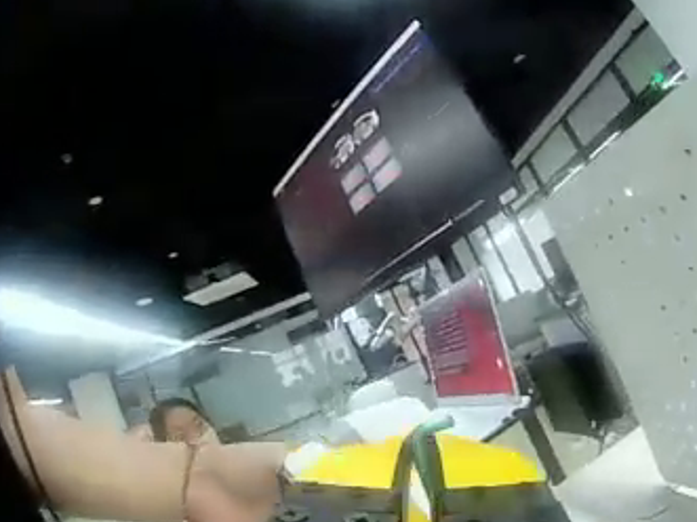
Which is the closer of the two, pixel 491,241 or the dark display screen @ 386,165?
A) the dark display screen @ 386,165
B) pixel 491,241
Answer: A)
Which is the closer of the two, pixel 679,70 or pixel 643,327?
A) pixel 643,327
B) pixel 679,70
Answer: A)
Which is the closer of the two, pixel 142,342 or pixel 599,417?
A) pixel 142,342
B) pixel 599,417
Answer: B)
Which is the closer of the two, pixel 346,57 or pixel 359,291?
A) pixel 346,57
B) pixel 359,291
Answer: B)
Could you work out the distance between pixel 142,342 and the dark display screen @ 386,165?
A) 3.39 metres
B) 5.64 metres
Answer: B)
